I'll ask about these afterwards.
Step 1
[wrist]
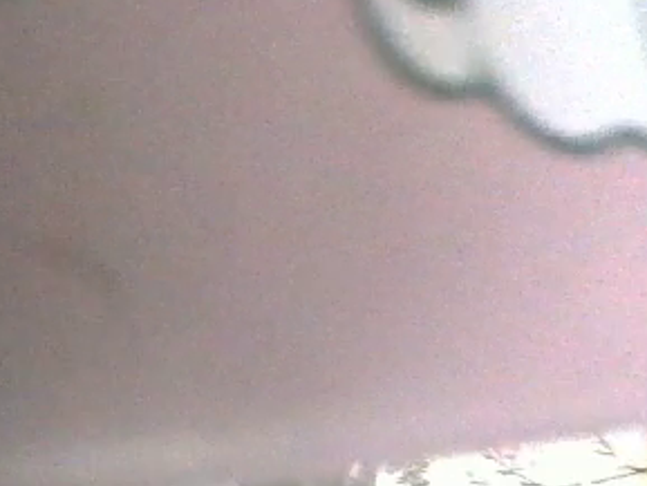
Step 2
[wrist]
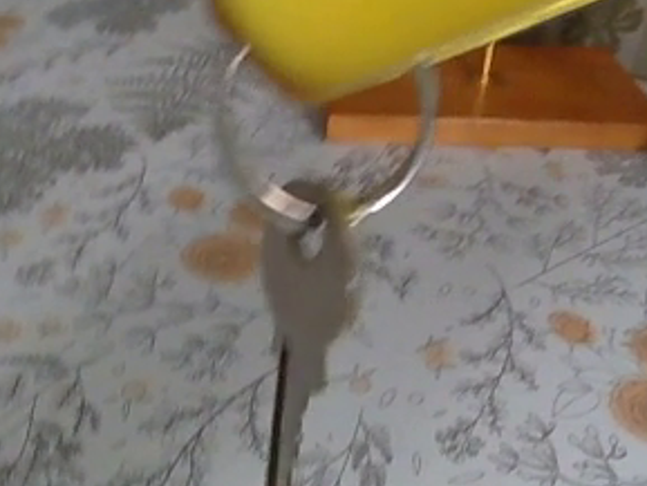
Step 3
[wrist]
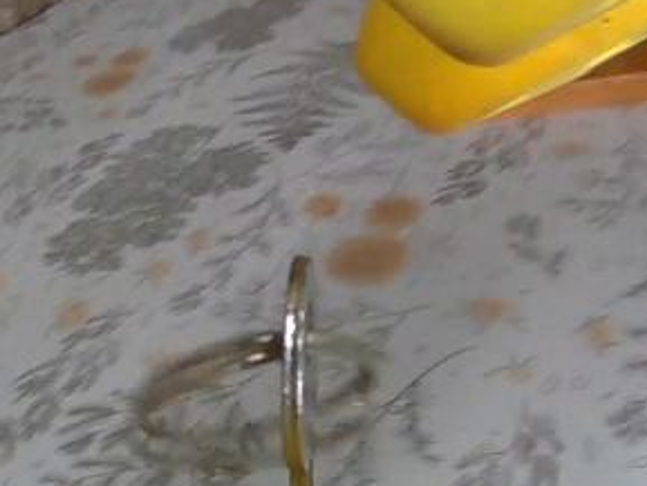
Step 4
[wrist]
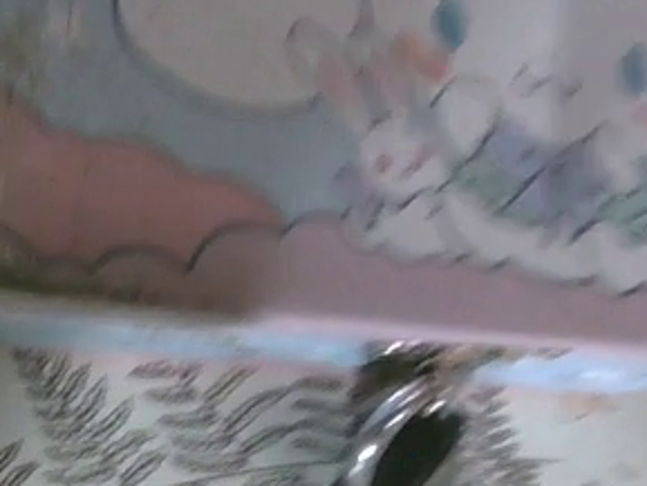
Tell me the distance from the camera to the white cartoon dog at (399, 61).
The camera is separated from the white cartoon dog at (399, 61) by 0.122 m.

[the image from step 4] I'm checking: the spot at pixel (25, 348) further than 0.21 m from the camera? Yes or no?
no

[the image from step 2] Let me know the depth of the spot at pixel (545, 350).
The z-distance from the camera to the spot at pixel (545, 350) is 0.378 m.

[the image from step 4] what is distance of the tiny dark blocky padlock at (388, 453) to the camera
The tiny dark blocky padlock at (388, 453) sits 0.160 m from the camera.

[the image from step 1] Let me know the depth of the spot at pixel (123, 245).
From the lens, the spot at pixel (123, 245) is about 0.100 m away.

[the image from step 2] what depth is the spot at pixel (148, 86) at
The range from the camera to the spot at pixel (148, 86) is 0.564 m.

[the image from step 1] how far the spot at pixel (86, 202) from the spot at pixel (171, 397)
The segment joining the spot at pixel (86, 202) and the spot at pixel (171, 397) has a length of 0.025 m.

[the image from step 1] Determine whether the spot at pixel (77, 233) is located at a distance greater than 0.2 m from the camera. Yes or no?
no

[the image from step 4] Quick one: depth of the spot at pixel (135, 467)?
From the lens, the spot at pixel (135, 467) is about 0.167 m away.

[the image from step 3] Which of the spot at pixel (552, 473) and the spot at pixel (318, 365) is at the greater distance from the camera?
From the camera's viewpoint, the farther of the spot at pixel (552, 473) and the spot at pixel (318, 365) is the spot at pixel (318, 365).

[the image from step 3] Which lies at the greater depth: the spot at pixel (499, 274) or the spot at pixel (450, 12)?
Of the spot at pixel (499, 274) and the spot at pixel (450, 12), the camera is farther from the spot at pixel (499, 274).

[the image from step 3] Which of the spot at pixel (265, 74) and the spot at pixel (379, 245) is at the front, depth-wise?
When the spot at pixel (265, 74) and the spot at pixel (379, 245) are compared by distance to the camera, the closer is the spot at pixel (379, 245).

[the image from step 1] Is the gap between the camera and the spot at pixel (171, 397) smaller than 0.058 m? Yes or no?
no

